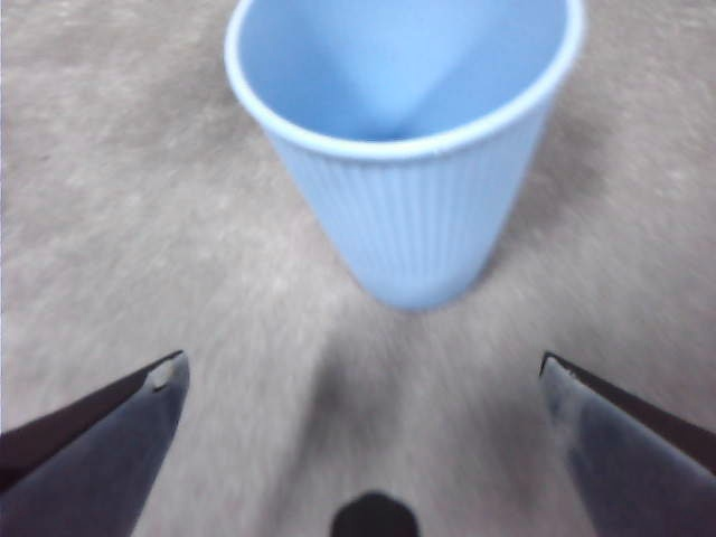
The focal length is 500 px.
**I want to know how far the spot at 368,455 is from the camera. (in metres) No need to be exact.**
0.17 metres from the camera.

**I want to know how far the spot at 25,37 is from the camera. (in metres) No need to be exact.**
0.31 metres from the camera.

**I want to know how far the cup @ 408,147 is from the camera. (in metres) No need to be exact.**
0.10 metres from the camera.

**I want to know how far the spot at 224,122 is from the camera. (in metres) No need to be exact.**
0.25 metres from the camera.

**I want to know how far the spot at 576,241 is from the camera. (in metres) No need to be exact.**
0.20 metres from the camera.

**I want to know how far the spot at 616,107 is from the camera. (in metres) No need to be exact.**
0.23 metres from the camera.

